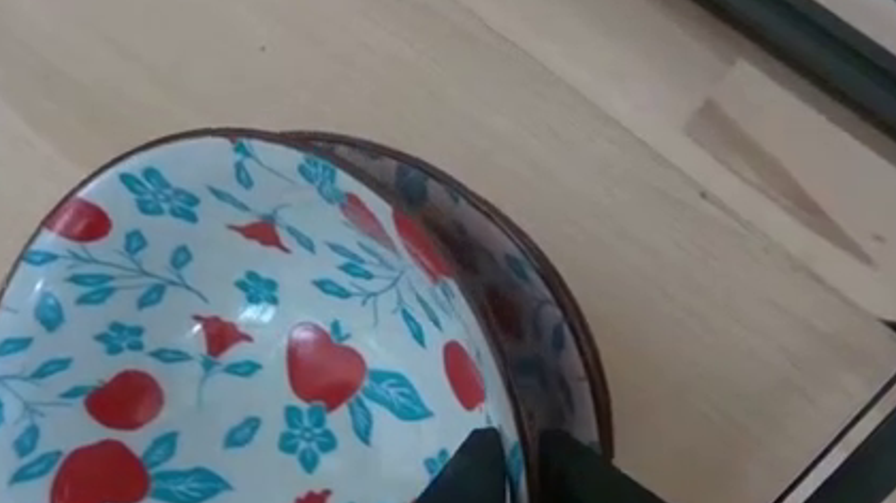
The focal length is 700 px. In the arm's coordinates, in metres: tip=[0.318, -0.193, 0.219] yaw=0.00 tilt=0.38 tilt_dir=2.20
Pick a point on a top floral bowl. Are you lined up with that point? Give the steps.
Top floral bowl: pixel (455, 384)
Where the gripper would land: (562, 388)
Gap right in the picture ~ -0.016 m
Gap up in the picture ~ 0.007 m
Picture right, in the arm's axes = (cos(yaw), sin(yaw)) = (cos(0.00), sin(0.00)) = (1.000, 0.000)
Picture up, in the arm's axes = (-sin(yaw), cos(yaw)) = (0.000, 1.000)
Move = gap right * picture right + gap up * picture up = -0.016 * (1.000, 0.000) + 0.007 * (0.000, 1.000) = (-0.016, 0.007) m
Goal = tip + move = (0.318, -0.193) + (-0.016, 0.007) = (0.302, -0.186) m
Length of the move = sqrt((-0.016)**2 + 0.007**2) = 0.017 m
Lined up (within 0.02 m)? 0.017 < 0.02, so yes
